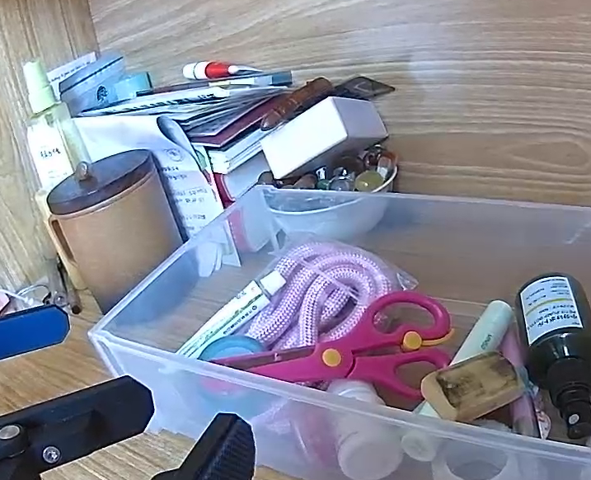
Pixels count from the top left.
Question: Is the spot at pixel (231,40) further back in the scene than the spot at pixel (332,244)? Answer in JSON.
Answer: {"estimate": true}

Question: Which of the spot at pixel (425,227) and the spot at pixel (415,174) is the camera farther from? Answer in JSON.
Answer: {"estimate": "spot at pixel (415,174)"}

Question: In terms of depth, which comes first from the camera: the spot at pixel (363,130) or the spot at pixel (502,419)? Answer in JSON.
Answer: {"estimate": "spot at pixel (502,419)"}

